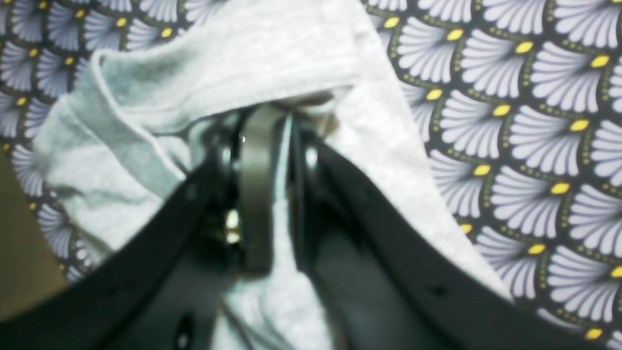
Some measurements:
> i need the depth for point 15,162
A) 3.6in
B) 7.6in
B)
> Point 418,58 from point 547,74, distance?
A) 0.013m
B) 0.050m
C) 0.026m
B)
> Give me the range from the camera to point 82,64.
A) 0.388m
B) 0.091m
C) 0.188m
C)
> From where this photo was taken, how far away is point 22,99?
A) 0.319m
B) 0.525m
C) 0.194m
C)
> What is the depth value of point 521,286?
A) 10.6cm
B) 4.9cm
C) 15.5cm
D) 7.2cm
C)
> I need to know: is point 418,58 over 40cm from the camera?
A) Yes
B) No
B)
